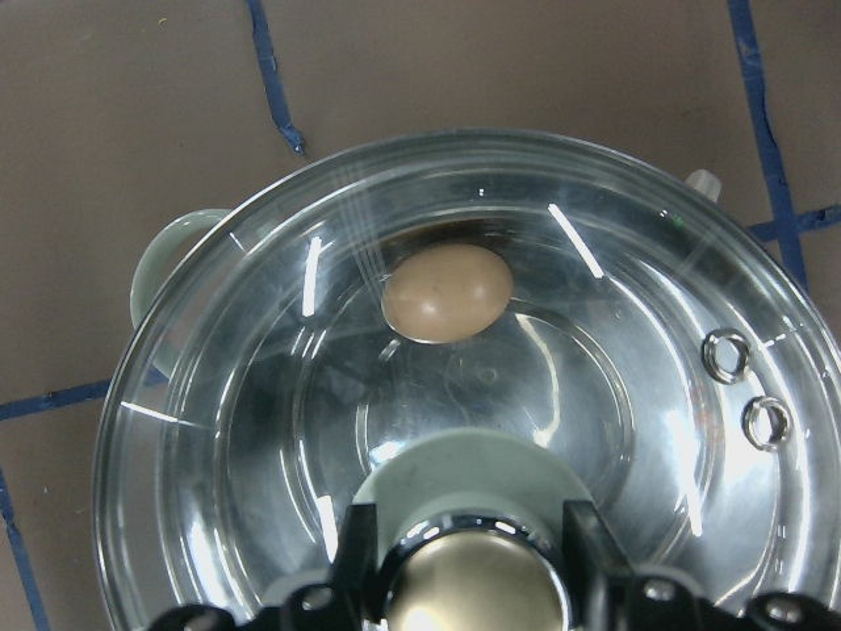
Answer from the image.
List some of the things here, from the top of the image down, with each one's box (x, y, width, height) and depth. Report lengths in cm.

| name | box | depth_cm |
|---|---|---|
| clear glass bowl | [95, 130, 746, 498] | 24.7 |
| brown egg | [381, 245, 131, 98] | 24.7 |
| metal ring | [702, 329, 48, 56] | 21.9 |
| metal ring | [742, 396, 49, 55] | 20.5 |
| metal ring | [375, 514, 197, 117] | 13.8 |

